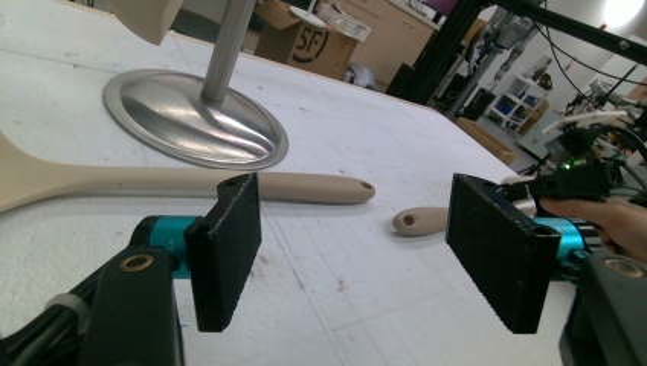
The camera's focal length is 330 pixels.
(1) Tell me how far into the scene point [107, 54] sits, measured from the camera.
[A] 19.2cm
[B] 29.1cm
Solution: [B]
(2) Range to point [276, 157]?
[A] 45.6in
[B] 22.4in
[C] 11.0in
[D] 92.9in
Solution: [C]
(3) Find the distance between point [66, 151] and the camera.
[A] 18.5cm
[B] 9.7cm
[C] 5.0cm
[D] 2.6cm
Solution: [A]
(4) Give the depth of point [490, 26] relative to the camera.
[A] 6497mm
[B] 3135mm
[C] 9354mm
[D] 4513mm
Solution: [B]
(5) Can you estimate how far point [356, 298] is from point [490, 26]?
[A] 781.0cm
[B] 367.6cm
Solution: [B]
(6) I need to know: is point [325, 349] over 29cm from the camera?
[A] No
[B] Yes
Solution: [A]
